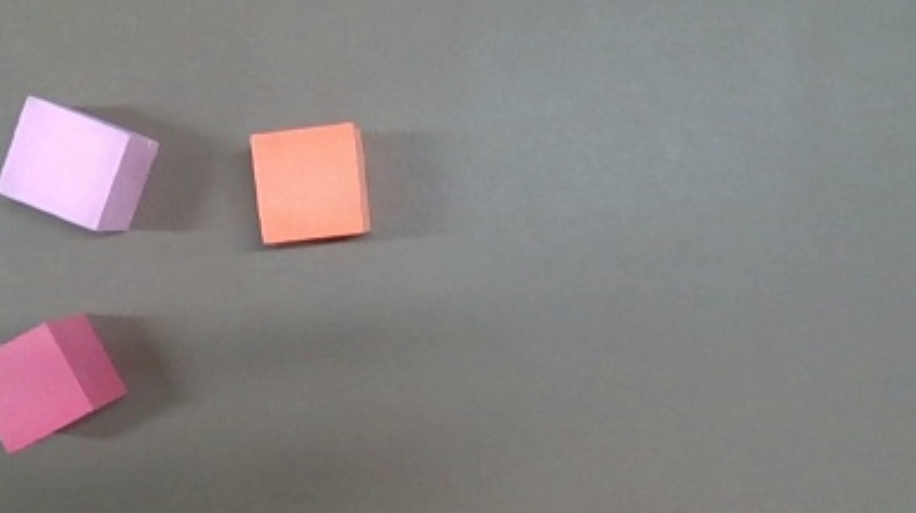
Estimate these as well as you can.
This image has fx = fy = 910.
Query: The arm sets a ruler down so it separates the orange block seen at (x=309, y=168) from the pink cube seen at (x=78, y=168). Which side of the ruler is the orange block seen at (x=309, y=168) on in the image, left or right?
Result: Right.
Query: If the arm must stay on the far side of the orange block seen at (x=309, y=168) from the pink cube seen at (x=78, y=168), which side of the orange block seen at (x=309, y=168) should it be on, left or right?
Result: Right.
